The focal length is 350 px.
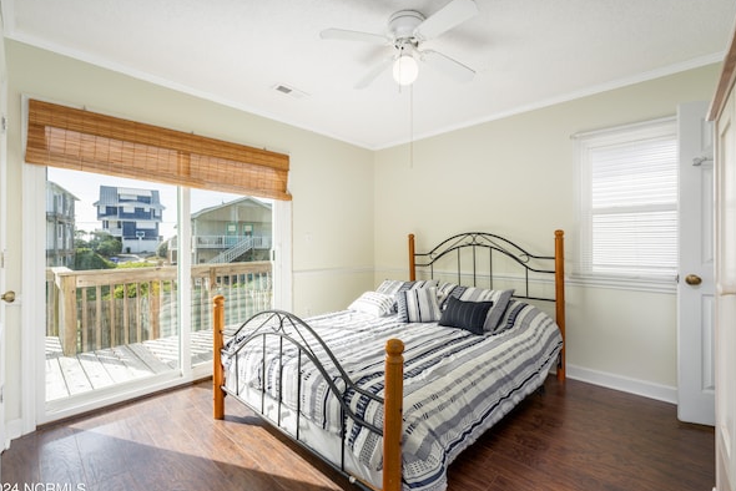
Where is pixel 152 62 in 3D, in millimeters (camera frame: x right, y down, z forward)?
(-1556, -1324, 2575)

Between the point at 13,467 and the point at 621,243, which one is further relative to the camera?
the point at 621,243

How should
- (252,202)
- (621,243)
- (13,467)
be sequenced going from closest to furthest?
(13,467)
(621,243)
(252,202)

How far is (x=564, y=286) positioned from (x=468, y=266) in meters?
0.95

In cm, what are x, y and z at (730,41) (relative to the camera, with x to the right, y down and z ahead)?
(79, -44, 75)

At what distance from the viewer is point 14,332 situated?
224 centimetres

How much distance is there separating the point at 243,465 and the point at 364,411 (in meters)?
0.89

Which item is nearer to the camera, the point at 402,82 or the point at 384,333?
the point at 402,82

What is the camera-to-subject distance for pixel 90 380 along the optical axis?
2639 millimetres

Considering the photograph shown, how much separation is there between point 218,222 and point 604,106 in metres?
3.52

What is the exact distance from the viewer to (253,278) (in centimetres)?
357

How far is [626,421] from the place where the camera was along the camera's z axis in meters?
2.37

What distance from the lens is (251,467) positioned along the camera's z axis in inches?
75.4

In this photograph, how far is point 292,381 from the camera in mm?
1927

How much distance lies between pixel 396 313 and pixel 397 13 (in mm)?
2417

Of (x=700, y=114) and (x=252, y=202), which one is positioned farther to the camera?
(x=252, y=202)

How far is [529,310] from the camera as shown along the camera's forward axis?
2.94 m

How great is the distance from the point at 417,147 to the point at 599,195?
2004mm

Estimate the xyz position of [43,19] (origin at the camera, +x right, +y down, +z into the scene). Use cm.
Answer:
(-191, -133, 210)

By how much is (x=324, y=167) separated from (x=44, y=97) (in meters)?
2.41

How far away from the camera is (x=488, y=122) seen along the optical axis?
3604mm

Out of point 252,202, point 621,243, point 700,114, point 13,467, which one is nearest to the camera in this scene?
point 13,467

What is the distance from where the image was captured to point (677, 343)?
7.96 feet
